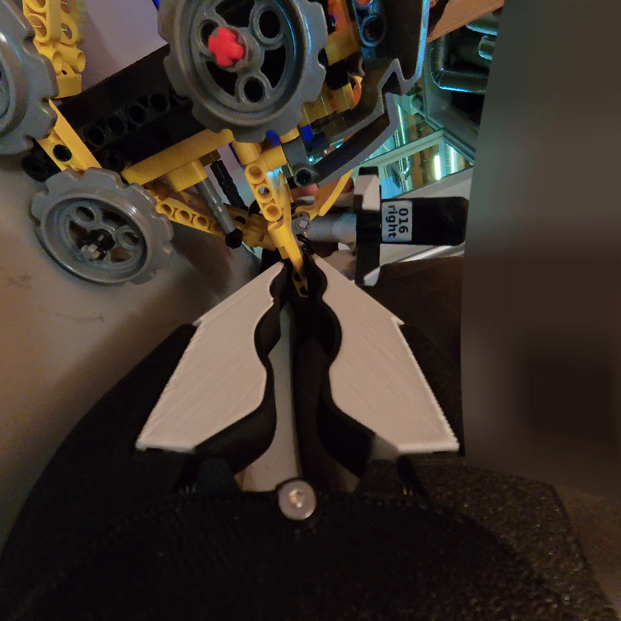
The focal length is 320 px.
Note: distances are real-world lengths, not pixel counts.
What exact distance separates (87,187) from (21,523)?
82 millimetres

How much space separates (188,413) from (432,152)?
5.078 meters

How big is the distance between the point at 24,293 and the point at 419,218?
297mm

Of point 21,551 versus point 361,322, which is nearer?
point 21,551

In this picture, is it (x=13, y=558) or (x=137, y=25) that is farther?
(x=137, y=25)

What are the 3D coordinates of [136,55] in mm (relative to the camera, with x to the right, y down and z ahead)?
(-124, -183, 221)

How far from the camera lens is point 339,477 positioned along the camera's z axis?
0.251 m

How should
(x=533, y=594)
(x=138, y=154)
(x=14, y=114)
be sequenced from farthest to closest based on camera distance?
(x=138, y=154) > (x=14, y=114) > (x=533, y=594)

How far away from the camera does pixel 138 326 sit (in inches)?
5.28

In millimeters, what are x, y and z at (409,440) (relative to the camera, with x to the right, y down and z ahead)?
(20, 26, 67)

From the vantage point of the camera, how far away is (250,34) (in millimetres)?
69

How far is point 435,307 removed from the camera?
33.6 cm

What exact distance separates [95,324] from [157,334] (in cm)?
3.2

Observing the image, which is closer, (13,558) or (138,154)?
(13,558)

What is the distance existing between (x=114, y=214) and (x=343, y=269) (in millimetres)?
153

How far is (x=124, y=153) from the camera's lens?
105mm

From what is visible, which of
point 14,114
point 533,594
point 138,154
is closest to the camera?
point 533,594

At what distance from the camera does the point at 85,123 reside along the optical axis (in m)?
0.097

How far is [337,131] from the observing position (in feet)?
0.336

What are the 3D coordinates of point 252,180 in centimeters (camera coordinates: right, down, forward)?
(-2.1, -4.8, 11.5)

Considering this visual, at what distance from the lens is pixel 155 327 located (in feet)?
0.472

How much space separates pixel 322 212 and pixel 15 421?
127 millimetres

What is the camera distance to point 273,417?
0.074 m
